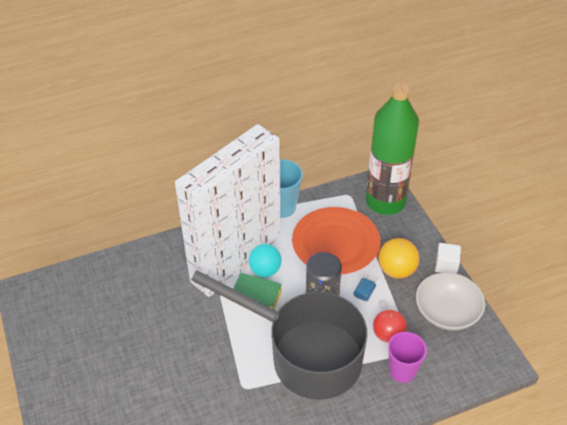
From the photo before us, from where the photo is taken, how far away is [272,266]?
1571 mm

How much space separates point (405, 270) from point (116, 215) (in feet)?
5.347

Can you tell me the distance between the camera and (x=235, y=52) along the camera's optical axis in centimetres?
358.7

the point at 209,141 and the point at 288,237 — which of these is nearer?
the point at 288,237

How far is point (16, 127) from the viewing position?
3.272 meters

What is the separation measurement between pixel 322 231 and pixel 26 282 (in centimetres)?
60.6

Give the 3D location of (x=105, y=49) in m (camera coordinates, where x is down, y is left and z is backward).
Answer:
(-0.731, 0.794, -3.609)

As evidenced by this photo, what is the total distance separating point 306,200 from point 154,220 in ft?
4.248

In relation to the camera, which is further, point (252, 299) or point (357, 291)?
point (357, 291)

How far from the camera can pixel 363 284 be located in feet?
5.159

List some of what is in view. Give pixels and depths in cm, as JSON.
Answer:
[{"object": "bowl", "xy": [450, 301], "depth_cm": 156.7}, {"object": "plate", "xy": [337, 237], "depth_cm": 167.4}]

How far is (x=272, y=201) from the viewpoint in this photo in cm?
156.5

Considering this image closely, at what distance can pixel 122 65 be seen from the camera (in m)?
3.533

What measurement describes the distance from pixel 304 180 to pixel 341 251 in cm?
143.1

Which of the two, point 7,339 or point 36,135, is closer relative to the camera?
point 7,339

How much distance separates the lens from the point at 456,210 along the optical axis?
2.962 meters

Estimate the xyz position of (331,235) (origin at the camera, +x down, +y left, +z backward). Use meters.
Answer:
(0.049, -0.100, -1.677)

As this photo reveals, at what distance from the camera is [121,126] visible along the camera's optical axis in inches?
128.83
